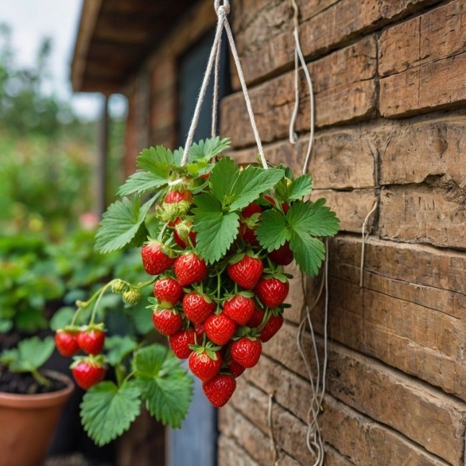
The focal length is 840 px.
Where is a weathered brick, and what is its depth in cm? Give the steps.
Position in the image: (329, 91)
Edge pixels: (222, 130), (375, 70)
Apparent size = √((375 − 222)² + (130 − 70)²) = 164 px
Physical size ≈ 19.6 cm
Distance from the camera = focal length × physical size ÷ apparent size = 840 × 19.6 ÷ 164 = 100.4 cm
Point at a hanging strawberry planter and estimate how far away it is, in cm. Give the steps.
Position in the image: (197, 278)
Edge pixels: (101, 443), (263, 169)
Apparent size = √((263 − 101)² + (443 − 169)²) = 318 px
Physical size ≈ 33.0 cm
Distance from the camera = focal length × physical size ÷ apparent size = 840 × 33.0 ÷ 318 = 87.2 cm
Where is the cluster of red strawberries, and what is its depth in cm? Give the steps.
Position in the image: (217, 300)
Edge pixels: (189, 192), (229, 398)
Apparent size = √((229 − 189)² + (398 − 192)²) = 210 px
Physical size ≈ 21.5 cm
Distance from the camera = focal length × physical size ÷ apparent size = 840 × 21.5 ÷ 210 = 86.0 cm
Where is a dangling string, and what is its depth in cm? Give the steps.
Position in the image: (216, 90)
Edge pixels: (213, 136), (221, 36)
Apparent size = √((221 − 213)² + (136 − 36)²) = 100 px
Physical size ≈ 11.8 cm
Distance from the camera = focal length × physical size ÷ apparent size = 840 × 11.8 ÷ 100 = 99.1 cm
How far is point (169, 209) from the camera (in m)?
0.867
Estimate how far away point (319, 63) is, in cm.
101.1
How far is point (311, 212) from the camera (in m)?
0.870
